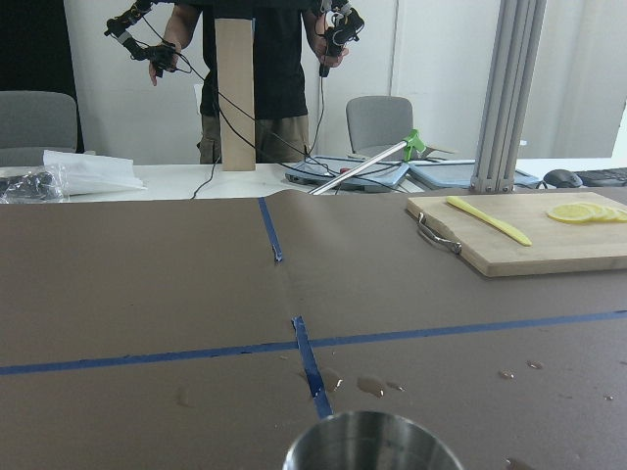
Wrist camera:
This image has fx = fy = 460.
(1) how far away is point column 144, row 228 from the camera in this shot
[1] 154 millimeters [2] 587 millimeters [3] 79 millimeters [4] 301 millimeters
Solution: 2
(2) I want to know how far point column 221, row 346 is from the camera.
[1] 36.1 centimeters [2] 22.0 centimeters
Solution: 1
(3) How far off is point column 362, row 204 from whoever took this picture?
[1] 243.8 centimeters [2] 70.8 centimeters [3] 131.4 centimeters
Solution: 2
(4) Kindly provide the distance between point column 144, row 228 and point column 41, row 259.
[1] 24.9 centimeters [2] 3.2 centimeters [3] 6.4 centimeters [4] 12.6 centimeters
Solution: 4
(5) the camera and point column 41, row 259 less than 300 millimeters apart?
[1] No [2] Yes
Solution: 1
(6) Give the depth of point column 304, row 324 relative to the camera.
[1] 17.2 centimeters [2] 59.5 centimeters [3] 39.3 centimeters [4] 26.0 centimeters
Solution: 3
